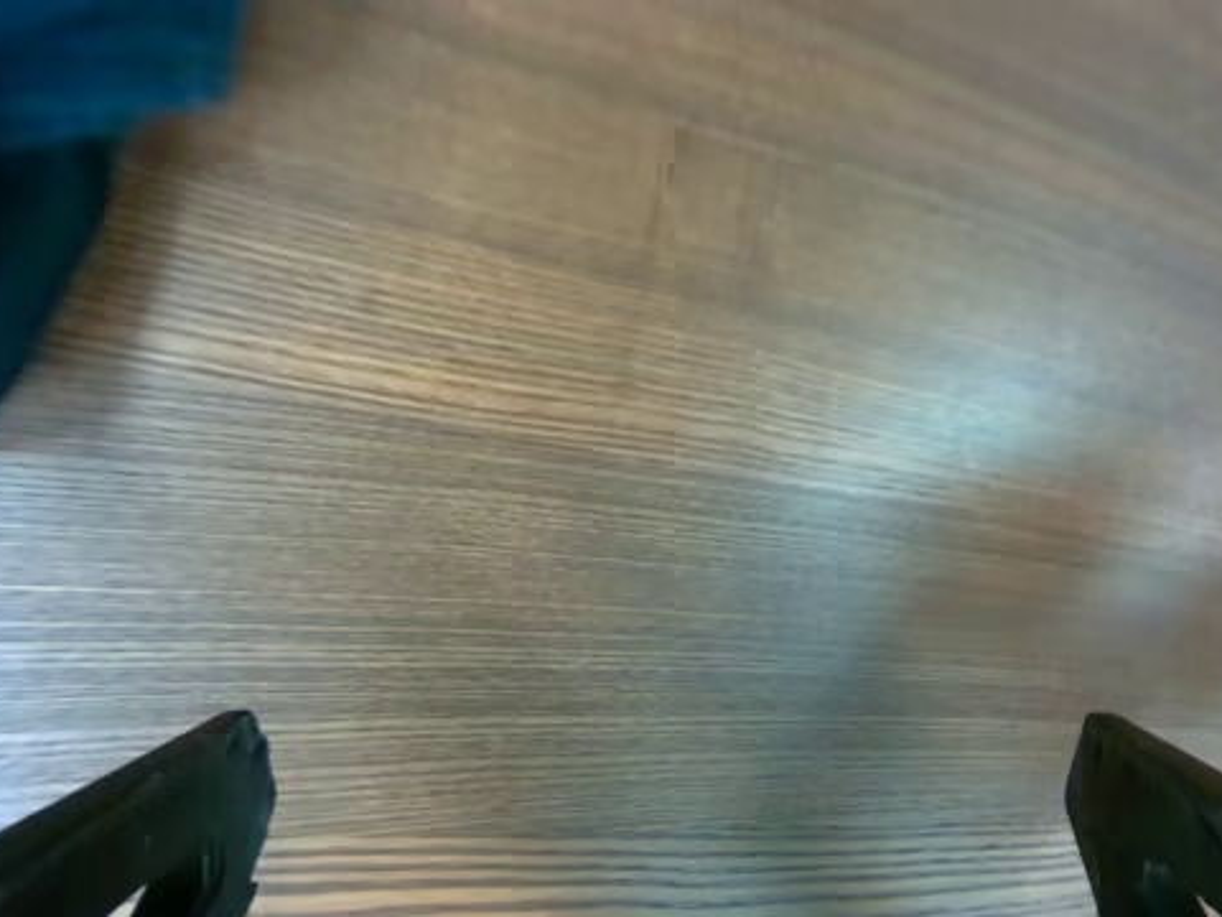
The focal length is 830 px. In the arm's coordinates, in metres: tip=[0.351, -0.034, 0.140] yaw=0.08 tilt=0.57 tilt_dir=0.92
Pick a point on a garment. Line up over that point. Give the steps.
Garment: pixel (8, 87)
Spot straight below the gripper: (461, 557)
Offset right in the picture ≈ -0.089 m
Offset up in the picture ≈ 0.098 m
Picture right, in the arm's axes = (cos(yaw), sin(yaw)) = (cos(0.08), sin(0.08)) = (0.997, 0.080)
Picture up, in the arm's axes = (-sin(yaw), cos(yaw)) = (-0.080, 0.997)
Move = offset right × picture right + offset up × picture up = -0.089 × (0.997, 0.080) + 0.098 × (-0.080, 0.997) = (-0.097, 0.091) m
Goal = tip + move = (0.351, -0.034) + (-0.097, 0.091) = (0.254, 0.057) m
Distance to move = √((-0.097)² + 0.091²) = 0.133 m
Lined up before the move (within 0.02 m)? 0.133 ≥ 0.02, so no
